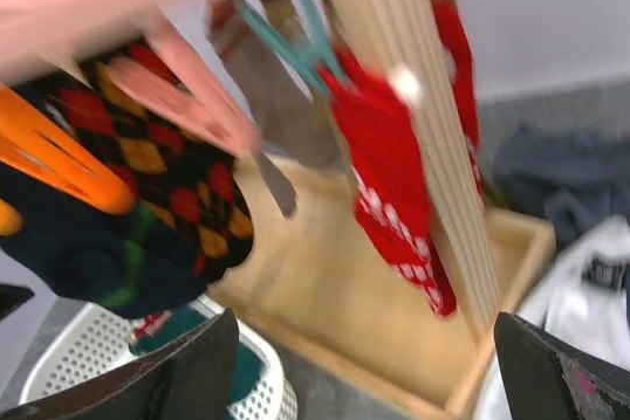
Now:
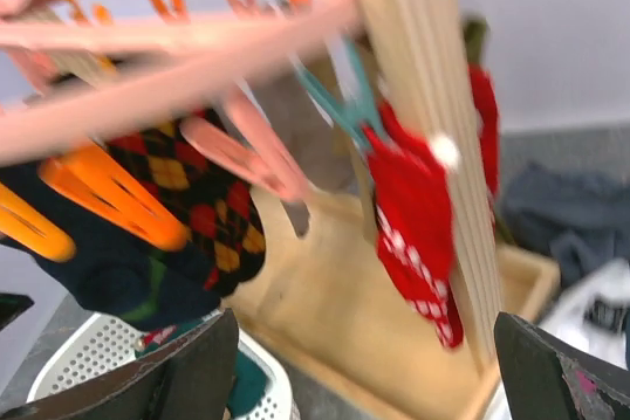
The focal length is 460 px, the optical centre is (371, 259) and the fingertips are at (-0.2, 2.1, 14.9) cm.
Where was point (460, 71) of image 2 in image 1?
out of view
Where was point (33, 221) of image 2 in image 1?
out of view
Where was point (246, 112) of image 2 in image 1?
[179, 51]
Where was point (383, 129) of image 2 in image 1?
[341, 70]
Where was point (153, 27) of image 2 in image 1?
out of view
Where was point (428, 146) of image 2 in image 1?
[389, 83]
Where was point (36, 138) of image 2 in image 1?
out of view
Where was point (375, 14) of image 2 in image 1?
out of view
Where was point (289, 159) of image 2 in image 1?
[236, 108]
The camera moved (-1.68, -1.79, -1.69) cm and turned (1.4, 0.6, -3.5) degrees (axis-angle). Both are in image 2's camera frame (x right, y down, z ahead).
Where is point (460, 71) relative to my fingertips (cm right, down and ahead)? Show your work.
Same point in image 1: out of view, so can't triangulate
Estimated depth ≈ 23.1 cm
Right of the camera = (x − centre x) × depth ÷ focal length = (460 − 371) × 23.1 ÷ 460 = 4.5 cm
Down from the camera = (y − centre y) × depth ÷ focal length = (71 − 259) × 23.1 ÷ 460 = -9.4 cm
From the fingertips = (right, down, depth) − fingertips = (4.5, -9.4, 23.1) − (-0.2, 2.1, 14.9) = (4.7, -11.5, 8.2) cm
Would closing now pinch that exact spot? no
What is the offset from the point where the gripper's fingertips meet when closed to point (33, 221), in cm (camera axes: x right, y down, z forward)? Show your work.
Same point in image 1: out of view, so can't triangulate
Estimated depth ≈ 21.4 cm
Right of the camera ≈ -16.0 cm
Down from the camera ≈ -1.8 cm
From the fingertips = (right, down, depth) − fingertips = (-16.0, -1.8, 21.4) − (-0.2, 2.1, 14.9) = (-15.8, -3.9, 6.5) cm
Would closing now pinch that exact spot? no
